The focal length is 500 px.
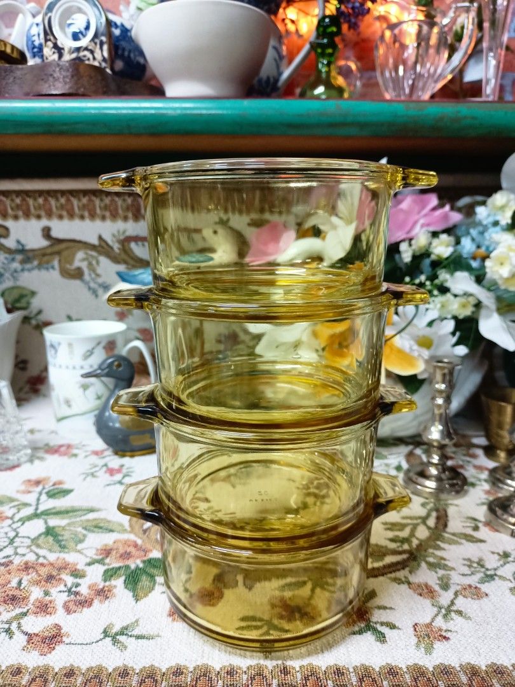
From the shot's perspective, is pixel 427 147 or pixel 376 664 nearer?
pixel 376 664

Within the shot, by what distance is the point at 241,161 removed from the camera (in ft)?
0.99

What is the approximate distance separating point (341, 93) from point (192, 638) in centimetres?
65

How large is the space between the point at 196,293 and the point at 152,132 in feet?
1.09

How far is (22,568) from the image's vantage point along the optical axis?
1.38 feet

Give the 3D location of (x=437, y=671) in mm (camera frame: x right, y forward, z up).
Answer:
(116, 321, -211)

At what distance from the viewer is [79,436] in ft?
2.21

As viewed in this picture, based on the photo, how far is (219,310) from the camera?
0.31 meters

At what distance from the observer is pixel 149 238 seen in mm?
356

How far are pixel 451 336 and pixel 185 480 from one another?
0.37 metres

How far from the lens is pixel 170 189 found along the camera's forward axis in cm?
32

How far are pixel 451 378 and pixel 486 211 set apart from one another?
0.70ft

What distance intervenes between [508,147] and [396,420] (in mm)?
404

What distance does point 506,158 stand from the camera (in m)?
0.75

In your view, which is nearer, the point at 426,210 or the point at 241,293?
the point at 241,293

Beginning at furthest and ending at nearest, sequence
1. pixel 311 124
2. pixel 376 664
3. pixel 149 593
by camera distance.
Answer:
pixel 311 124 → pixel 149 593 → pixel 376 664

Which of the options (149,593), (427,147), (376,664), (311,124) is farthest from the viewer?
(427,147)

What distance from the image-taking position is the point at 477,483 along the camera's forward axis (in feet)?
1.87

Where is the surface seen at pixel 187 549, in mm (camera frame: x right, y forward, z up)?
(-50, 356, -147)

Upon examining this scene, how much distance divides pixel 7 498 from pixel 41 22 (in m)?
0.58

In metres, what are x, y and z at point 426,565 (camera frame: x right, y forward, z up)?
(0.14, 0.42, -0.19)

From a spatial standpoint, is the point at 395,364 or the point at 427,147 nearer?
the point at 395,364

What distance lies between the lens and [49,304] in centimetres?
80
